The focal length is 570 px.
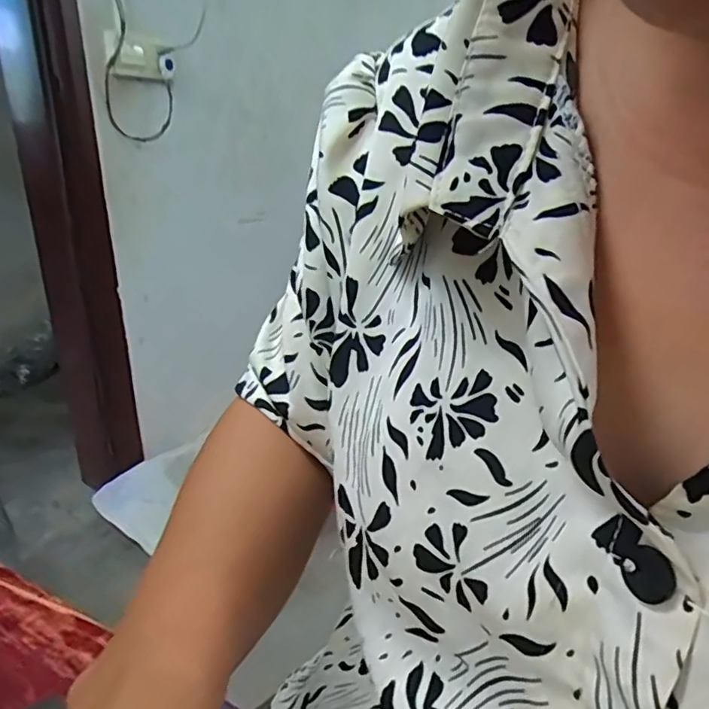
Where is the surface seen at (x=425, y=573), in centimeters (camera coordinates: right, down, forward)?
(2.3, 7.0, 18.1)

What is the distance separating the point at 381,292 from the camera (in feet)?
0.731

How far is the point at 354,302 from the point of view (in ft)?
0.744

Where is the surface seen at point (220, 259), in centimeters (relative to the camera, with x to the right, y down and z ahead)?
(-40.5, -28.7, 171.2)

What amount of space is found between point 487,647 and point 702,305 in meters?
0.112

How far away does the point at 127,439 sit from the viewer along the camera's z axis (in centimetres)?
164.1

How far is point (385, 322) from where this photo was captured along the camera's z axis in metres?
0.221

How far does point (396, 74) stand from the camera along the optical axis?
221 millimetres

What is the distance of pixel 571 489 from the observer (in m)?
0.152

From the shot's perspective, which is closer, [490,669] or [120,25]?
[490,669]

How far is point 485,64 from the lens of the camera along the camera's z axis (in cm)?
15.4

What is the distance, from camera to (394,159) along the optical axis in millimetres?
219

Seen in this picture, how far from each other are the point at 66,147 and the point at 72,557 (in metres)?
0.983

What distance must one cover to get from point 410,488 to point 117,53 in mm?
1416

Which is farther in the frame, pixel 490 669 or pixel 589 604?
pixel 490 669

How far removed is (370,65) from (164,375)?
145.9 cm

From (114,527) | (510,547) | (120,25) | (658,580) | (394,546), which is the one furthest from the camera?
(114,527)

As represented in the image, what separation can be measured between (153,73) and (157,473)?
1.027 m

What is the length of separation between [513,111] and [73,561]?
1560 millimetres

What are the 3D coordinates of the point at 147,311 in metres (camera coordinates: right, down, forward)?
(-0.555, -0.114, 1.526)

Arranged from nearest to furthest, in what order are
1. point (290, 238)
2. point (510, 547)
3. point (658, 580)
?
point (658, 580), point (510, 547), point (290, 238)

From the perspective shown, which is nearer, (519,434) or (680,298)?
(680,298)

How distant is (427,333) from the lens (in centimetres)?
19.5
